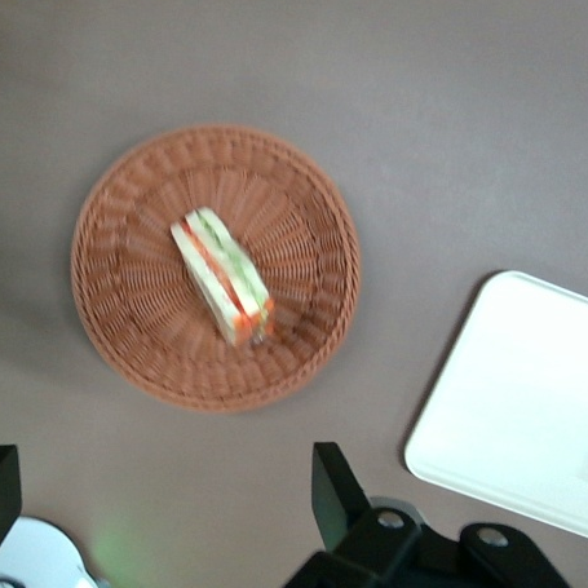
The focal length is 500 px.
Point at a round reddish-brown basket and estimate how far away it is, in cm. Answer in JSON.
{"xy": [127, 304], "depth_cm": 55.7}
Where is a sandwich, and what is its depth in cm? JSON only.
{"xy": [224, 277], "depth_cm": 45.6}
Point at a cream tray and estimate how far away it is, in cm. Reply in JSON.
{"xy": [527, 420], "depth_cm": 58.2}
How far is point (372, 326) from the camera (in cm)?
57.0
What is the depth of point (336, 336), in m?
0.52
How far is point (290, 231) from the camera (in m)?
0.54
